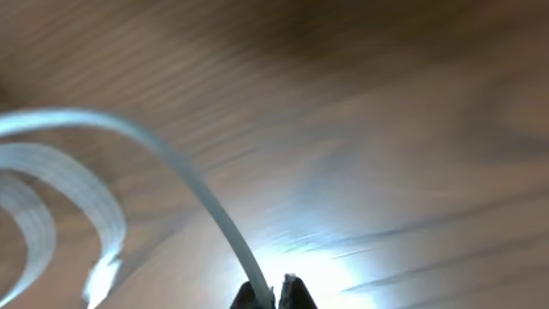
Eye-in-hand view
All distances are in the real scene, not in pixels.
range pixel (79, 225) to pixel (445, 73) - 189 millimetres.
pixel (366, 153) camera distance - 195 millimetres.
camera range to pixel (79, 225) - 215 millimetres.
